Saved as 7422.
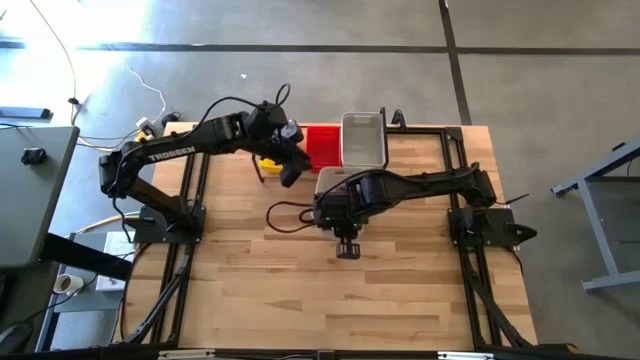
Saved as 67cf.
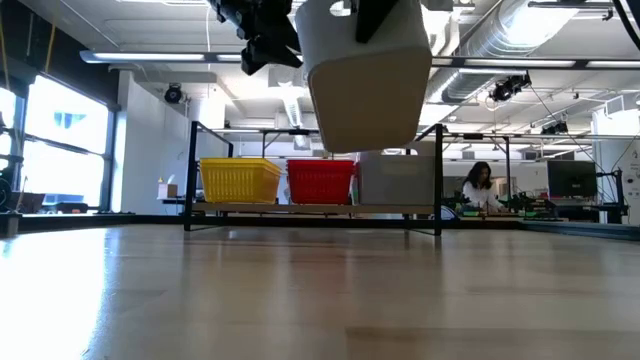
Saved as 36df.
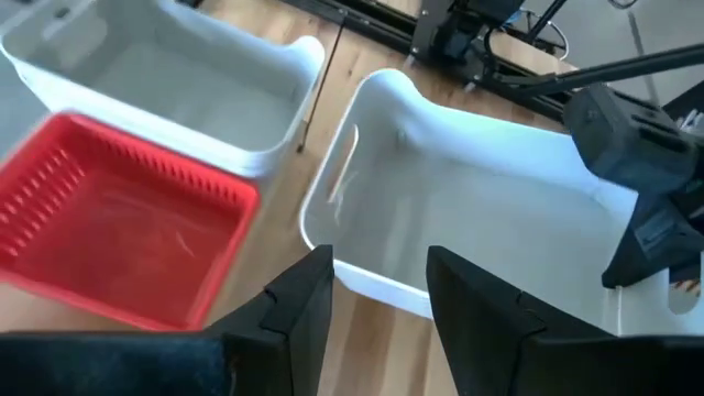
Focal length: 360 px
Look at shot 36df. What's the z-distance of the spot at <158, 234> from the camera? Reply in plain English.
0.319 m, roughly.
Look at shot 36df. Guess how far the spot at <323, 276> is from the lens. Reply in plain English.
About 0.083 m from the camera.
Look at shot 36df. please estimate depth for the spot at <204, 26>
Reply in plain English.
0.331 m.
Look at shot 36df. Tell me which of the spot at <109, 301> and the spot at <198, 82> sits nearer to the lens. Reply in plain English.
The spot at <109, 301> sits closer.
